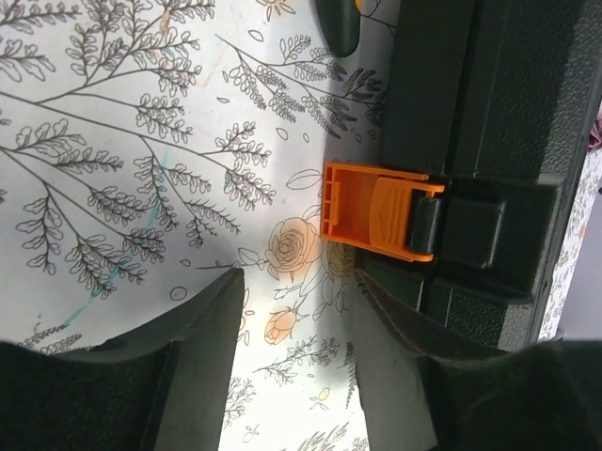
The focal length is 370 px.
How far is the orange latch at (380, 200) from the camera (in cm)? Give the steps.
Actual span ≈ 3.4 cm
Opposite edges: (373, 250), (386, 169)
Span in the image = √((386 - 373)² + (250 - 169)²) = 82 px
Distance from the camera = focal length · actual span / span in the image = 370 · 3.4 / 82 = 15.3 cm
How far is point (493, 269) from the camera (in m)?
0.137
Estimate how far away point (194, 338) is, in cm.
8.1
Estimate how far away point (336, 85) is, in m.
0.162
